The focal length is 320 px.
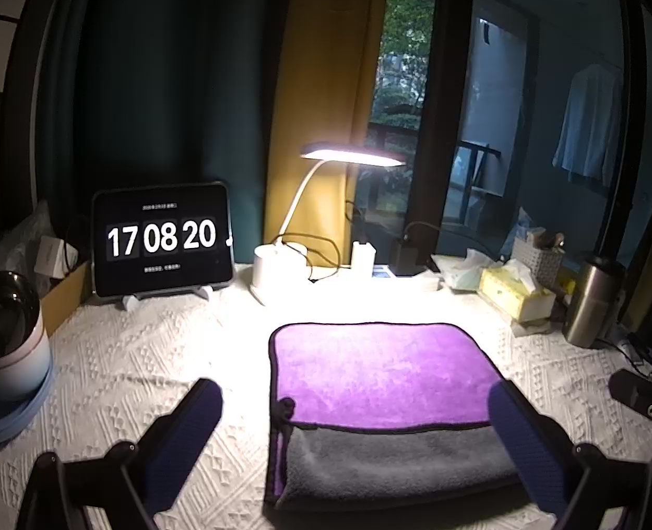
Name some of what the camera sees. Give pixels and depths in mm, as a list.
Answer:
- lit desk lamp [275,262]: 520 mm
- tablet clock [162,238]: 488 mm
- towel [381,378]: 363 mm

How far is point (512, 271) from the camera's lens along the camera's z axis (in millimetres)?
523

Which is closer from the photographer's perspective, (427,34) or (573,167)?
(427,34)

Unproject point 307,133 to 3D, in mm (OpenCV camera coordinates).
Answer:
(-33, -219, 502)

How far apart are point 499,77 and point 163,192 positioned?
2680mm

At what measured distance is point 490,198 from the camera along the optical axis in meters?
2.24

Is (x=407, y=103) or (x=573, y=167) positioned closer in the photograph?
(x=407, y=103)

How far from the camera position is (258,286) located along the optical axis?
53.3cm

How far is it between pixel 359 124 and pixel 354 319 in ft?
1.09

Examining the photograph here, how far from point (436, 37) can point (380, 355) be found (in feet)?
2.34

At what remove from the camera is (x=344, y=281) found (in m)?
0.59

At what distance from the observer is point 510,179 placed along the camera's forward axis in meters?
2.12

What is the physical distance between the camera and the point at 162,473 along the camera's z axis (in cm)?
6.5

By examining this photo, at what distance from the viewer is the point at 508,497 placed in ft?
0.66

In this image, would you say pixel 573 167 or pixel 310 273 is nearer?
pixel 310 273

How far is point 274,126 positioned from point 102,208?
32.6cm

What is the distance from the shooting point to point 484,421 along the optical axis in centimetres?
29.2

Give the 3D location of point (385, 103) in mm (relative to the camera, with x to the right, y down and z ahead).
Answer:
(139, -404, 714)
